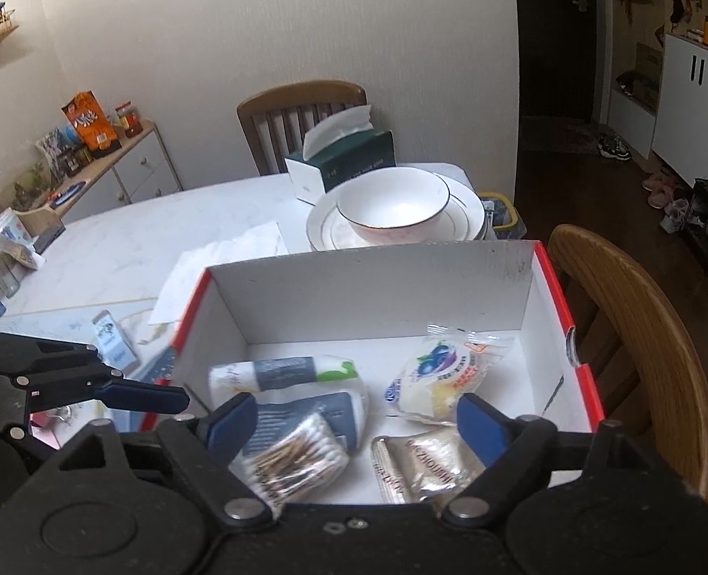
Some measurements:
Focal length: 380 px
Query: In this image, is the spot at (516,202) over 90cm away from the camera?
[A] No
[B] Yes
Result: B
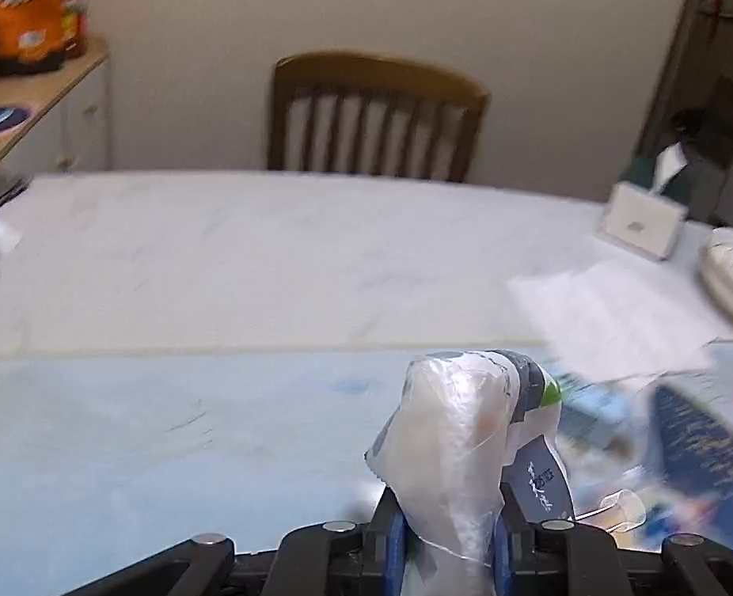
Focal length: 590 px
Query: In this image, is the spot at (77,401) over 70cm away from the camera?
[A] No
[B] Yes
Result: A
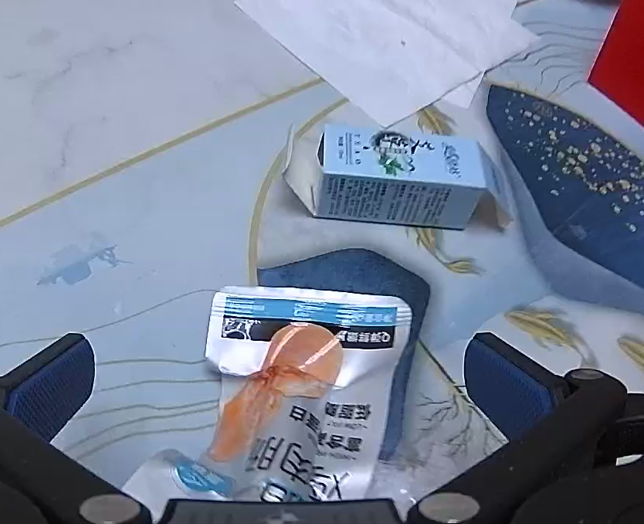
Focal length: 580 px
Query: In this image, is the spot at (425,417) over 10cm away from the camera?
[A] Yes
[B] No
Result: A
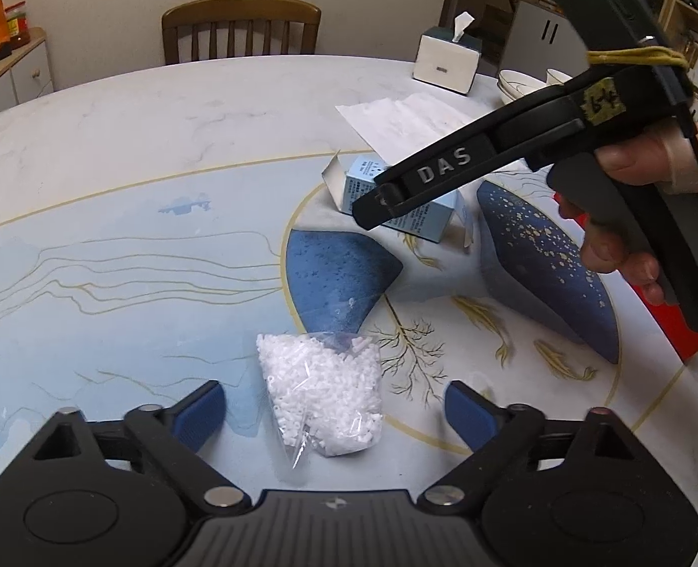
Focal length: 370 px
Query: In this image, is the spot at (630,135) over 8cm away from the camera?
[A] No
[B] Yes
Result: B
